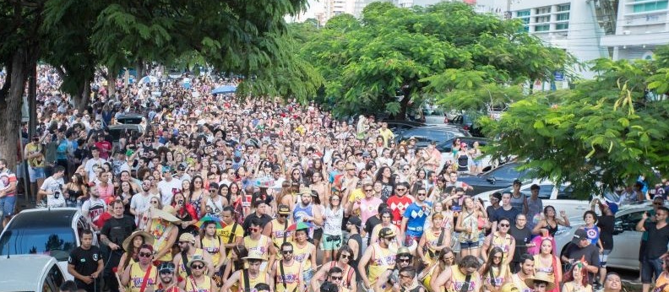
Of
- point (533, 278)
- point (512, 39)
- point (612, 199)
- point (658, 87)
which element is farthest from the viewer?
point (512, 39)

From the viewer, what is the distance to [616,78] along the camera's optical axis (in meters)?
12.0

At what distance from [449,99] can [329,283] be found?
14.2 metres

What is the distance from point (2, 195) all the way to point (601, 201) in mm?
10232

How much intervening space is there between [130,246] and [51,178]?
5.06 metres

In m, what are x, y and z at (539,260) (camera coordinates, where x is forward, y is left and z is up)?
(9.68, -2.47, -1.38)

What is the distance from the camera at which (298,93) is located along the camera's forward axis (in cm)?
1548

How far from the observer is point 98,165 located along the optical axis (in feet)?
48.6

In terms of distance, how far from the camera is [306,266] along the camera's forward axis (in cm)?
965

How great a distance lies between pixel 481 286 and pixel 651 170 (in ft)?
12.6

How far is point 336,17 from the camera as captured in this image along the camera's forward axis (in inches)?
2032

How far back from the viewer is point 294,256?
9348 millimetres

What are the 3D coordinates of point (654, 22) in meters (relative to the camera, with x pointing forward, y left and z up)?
(40.53, -16.02, 6.20)

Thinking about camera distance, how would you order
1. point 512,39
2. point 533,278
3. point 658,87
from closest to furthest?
point 533,278 → point 658,87 → point 512,39

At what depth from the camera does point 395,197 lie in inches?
503

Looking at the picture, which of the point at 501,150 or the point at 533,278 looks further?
the point at 501,150

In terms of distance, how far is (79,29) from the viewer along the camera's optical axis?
1497 cm

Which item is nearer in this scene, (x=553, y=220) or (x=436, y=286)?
(x=436, y=286)

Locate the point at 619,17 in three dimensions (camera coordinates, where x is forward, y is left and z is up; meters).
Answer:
(44.28, -15.62, 7.06)

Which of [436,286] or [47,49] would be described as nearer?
[436,286]

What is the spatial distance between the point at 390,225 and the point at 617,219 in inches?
198

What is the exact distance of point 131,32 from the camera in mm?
12508

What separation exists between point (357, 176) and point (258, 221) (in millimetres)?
5543
